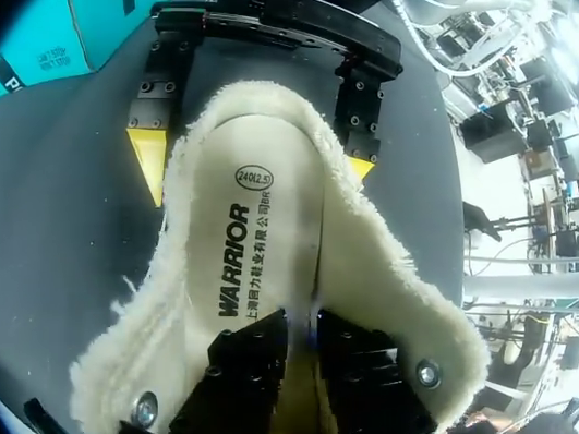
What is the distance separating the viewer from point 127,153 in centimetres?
11.2

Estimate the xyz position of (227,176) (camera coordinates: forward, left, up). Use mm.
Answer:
(96, 27, 18)

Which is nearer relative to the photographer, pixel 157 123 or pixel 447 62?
pixel 157 123

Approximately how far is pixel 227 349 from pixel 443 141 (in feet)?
0.918

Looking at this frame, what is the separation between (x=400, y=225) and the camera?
165 millimetres

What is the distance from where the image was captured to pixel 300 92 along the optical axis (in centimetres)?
15.7

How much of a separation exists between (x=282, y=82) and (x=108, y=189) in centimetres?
14.2

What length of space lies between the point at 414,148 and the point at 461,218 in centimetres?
9.6

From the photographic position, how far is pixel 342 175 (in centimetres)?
8.9

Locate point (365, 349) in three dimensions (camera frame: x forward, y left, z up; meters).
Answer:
(0.068, -0.026, -0.046)

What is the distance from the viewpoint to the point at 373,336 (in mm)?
73

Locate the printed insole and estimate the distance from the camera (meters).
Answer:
[240, 256], 0.098 meters

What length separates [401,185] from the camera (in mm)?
173

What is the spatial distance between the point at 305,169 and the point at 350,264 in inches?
1.80

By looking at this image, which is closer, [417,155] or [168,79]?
[168,79]

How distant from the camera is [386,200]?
165 millimetres

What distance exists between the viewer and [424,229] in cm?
17.4

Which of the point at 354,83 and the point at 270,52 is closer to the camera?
the point at 354,83
